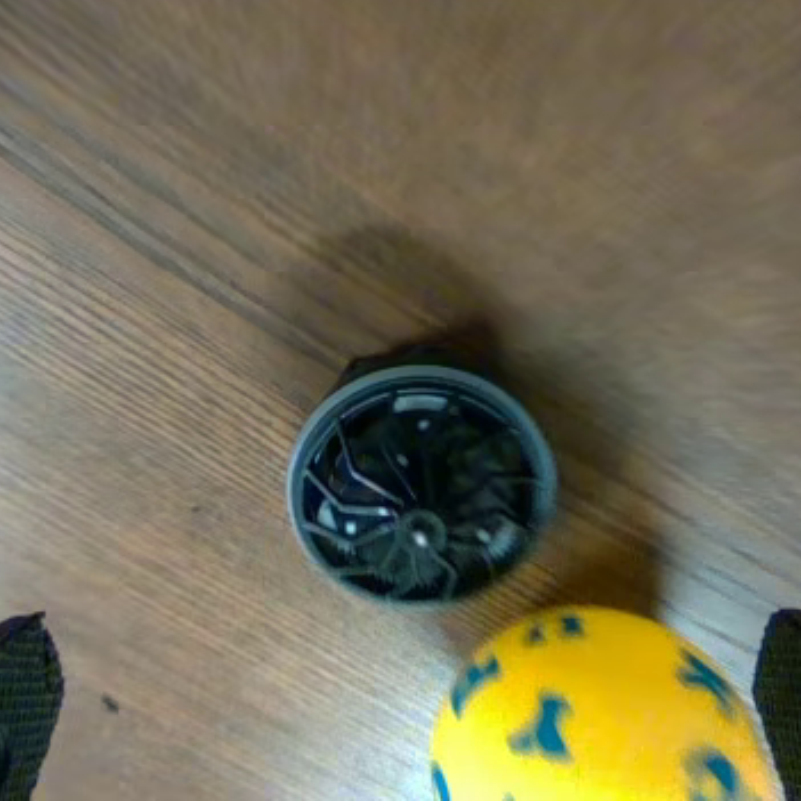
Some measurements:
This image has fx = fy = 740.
For alignment with the yellow ball, is a rightward move of the end effector required? (Y/N)

Y

How far must you still advance to be level with the yellow ball? Tell me briefly.

0.022 meters along the approach axis.

Determine the vertical component, in the gripper camera image, of the yellow ball's offset from the gripper's pointing line. Answer in a sentence.

You need 0.037 meters down.

